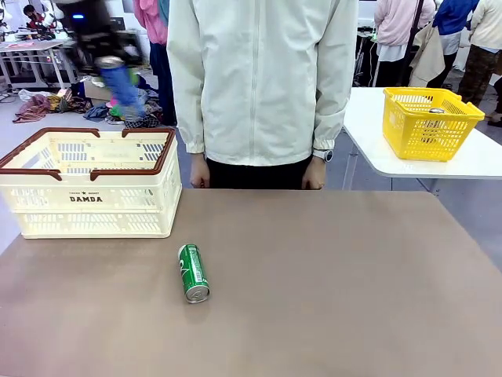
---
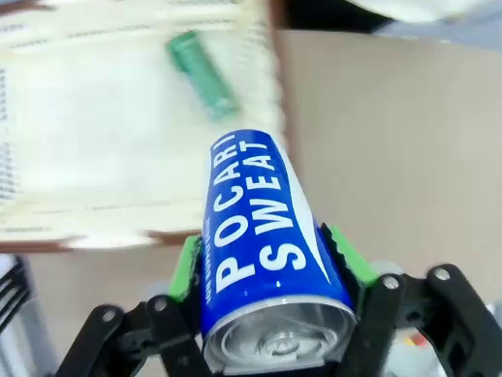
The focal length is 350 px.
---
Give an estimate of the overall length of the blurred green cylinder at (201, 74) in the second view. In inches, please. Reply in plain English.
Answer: Probably 5.1 inches.
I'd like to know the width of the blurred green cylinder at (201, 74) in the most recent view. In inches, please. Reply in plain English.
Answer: roughly 1.6 inches
